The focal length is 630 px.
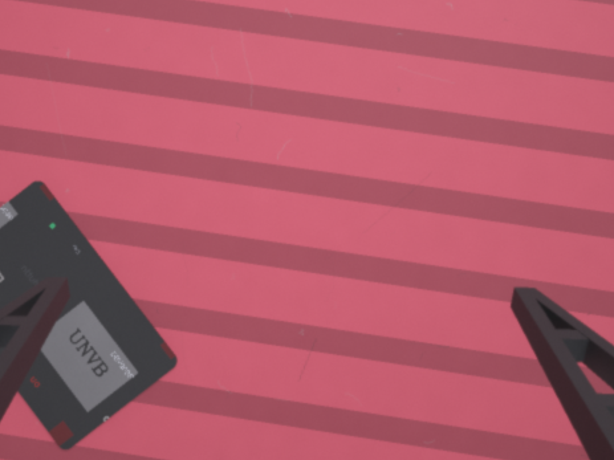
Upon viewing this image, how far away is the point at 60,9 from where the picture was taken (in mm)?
227

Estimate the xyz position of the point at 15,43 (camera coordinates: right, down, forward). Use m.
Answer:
(-0.109, -0.070, 0.227)

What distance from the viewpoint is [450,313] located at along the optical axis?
0.233m

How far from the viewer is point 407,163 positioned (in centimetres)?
23.2

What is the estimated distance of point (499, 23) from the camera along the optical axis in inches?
9.17

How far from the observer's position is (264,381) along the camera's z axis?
231mm

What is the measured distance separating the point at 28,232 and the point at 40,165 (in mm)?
25

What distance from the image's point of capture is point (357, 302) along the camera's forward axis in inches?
9.13

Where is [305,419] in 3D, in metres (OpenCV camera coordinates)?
(-0.001, 0.069, 0.231)

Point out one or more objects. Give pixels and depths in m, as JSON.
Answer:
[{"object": "card", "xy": [90, 330], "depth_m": 0.227}]

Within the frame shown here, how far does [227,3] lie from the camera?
0.752 ft

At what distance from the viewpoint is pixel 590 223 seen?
0.235 metres
